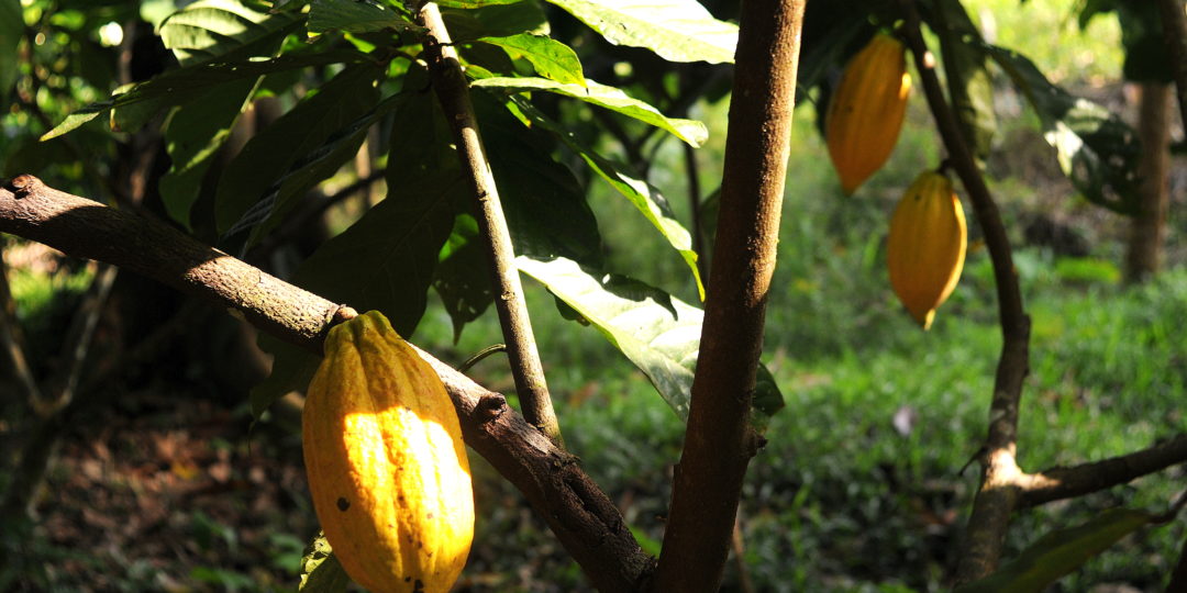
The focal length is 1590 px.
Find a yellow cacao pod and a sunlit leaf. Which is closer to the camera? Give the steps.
Yellow cacao pod: pixel (866, 110), depth ~ 161.9 cm
Sunlit leaf: pixel (641, 327), depth ~ 121.5 cm
Depths: 121.5 < 161.9
Closer: sunlit leaf
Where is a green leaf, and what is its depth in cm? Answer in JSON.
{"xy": [196, 84], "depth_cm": 121.0}
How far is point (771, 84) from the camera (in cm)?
100.7
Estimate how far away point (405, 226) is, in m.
1.311
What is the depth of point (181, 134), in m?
1.394
